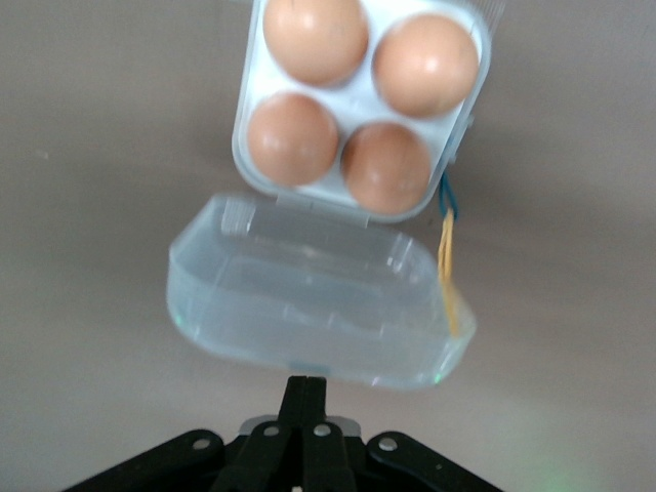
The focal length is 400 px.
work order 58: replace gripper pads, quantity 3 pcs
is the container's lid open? yes, it's open
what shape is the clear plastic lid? it's roughly a rectangle with rounded corners.
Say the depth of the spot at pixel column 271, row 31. About 15.4 cm.
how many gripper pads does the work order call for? it calls for 3 pcs.
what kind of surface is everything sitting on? it's a plain, smooth grayish-brown surface.
